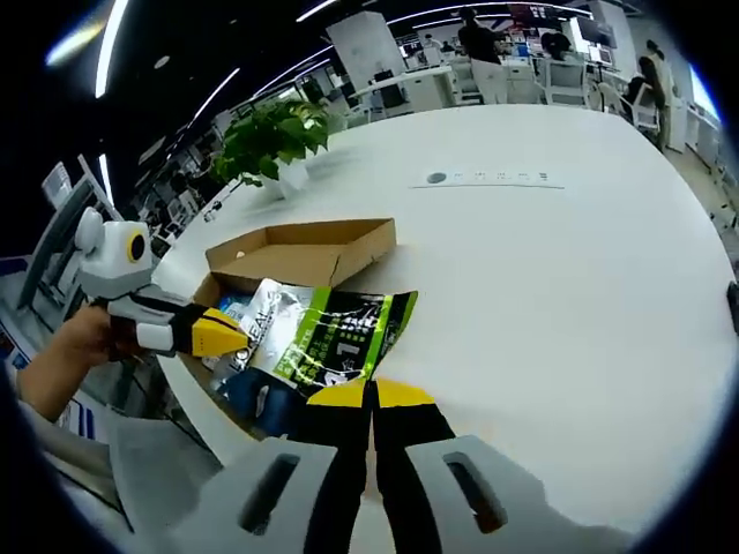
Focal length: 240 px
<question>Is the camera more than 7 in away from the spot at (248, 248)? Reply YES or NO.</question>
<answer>YES</answer>
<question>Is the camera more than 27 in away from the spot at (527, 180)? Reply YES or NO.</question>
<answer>NO</answer>
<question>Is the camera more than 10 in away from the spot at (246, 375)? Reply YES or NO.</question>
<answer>NO</answer>
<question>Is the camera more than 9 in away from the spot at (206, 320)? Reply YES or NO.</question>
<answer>NO</answer>
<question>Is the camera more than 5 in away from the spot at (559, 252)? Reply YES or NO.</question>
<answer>YES</answer>
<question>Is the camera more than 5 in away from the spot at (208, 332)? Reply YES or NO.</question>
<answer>YES</answer>
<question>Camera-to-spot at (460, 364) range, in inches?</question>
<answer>8.5</answer>
